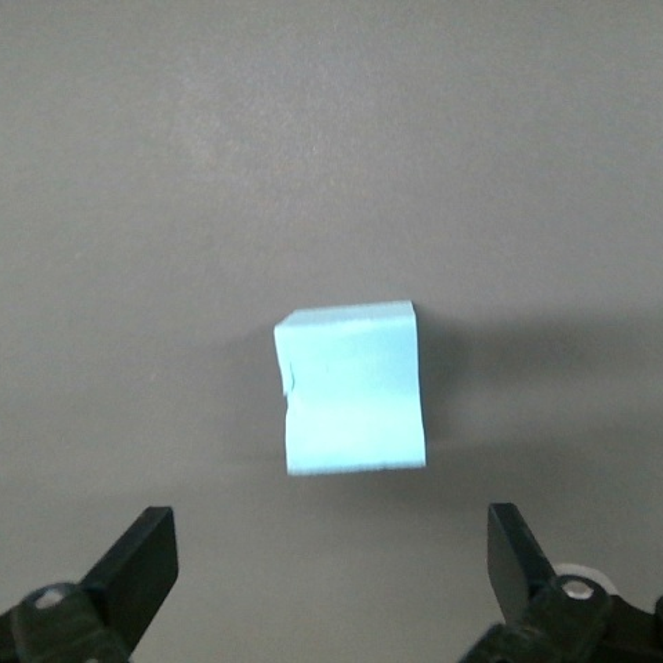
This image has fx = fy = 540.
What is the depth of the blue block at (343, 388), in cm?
21.9
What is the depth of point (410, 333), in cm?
21.1
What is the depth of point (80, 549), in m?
0.294
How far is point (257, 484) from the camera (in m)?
0.284
